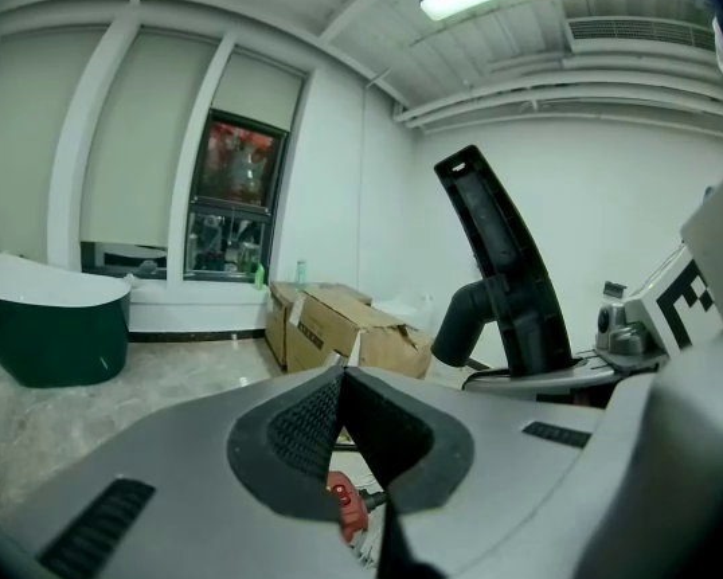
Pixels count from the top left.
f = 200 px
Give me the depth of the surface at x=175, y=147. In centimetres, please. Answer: 88.2 centimetres.
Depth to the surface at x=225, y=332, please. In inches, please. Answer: 57.5 inches.
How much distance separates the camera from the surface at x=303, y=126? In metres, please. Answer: 1.342 metres.
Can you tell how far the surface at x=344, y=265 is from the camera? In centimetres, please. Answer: 201.7 centimetres.
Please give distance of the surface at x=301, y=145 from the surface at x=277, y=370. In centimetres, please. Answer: 179.3 centimetres.
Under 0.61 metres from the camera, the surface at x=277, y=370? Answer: No.
